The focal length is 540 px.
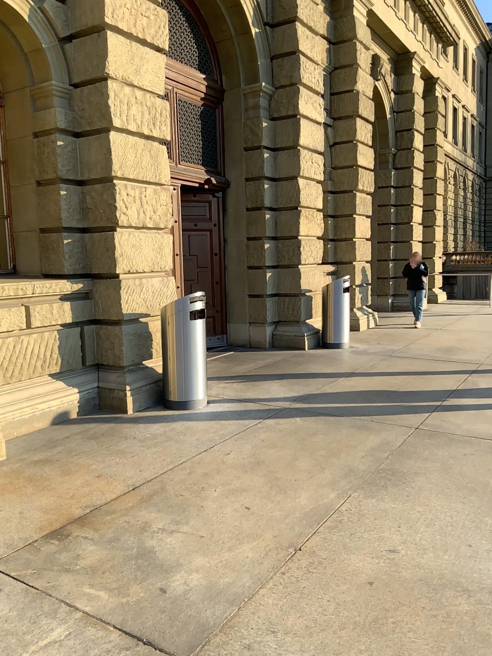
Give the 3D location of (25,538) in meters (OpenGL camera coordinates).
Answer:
(-1.29, -1.28, -3.20)

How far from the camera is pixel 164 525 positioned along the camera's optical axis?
3.37 m

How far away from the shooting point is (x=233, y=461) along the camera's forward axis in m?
4.41

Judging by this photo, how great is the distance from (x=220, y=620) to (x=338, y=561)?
764 millimetres

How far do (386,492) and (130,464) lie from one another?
2013 mm

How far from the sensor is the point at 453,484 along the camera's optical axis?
3852 millimetres

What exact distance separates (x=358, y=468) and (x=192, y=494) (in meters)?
1.30

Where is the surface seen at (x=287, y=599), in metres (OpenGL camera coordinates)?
(0.20, -1.35, -2.63)

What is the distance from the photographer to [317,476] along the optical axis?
407 centimetres

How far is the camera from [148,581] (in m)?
2.79

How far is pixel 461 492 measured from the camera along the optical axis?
3725 millimetres

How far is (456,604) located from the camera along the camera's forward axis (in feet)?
8.44

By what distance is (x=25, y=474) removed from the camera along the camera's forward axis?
417 centimetres

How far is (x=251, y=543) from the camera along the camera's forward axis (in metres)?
3.14

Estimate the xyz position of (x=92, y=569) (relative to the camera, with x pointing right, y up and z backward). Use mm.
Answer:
(-816, -1326, -2908)
